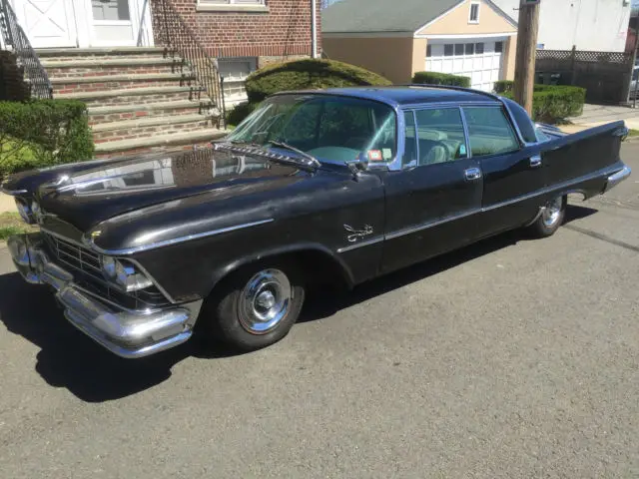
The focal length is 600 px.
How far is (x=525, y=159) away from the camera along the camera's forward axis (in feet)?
17.5

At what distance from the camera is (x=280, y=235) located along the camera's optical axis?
361cm

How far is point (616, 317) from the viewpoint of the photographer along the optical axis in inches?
173

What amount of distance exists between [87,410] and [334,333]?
1.65 meters

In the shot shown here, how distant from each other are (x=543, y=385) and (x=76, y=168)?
3.53 metres

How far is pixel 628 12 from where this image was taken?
3484 centimetres

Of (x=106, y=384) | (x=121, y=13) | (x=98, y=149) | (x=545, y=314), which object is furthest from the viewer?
(x=121, y=13)

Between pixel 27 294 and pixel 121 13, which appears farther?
pixel 121 13

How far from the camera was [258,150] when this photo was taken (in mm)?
4602

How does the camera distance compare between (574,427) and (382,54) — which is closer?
(574,427)

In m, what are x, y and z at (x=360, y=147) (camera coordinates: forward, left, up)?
(4.27, -0.30, 0.66)

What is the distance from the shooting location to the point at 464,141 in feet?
15.9

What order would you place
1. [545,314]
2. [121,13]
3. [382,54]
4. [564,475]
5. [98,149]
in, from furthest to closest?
[382,54]
[121,13]
[98,149]
[545,314]
[564,475]

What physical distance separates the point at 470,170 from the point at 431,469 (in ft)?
8.68

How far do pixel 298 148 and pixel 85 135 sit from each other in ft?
14.7

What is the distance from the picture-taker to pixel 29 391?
3.43 m

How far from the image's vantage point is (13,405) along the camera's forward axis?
10.8 feet

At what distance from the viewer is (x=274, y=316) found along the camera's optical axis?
3895mm

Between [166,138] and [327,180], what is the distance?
6440 mm

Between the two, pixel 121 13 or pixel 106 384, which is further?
pixel 121 13

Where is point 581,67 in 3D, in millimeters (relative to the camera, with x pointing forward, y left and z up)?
(22531, -9909, 6512)

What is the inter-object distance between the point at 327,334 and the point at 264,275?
27.9 inches

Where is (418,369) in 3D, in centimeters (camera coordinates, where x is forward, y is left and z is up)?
(369, -61, -81)
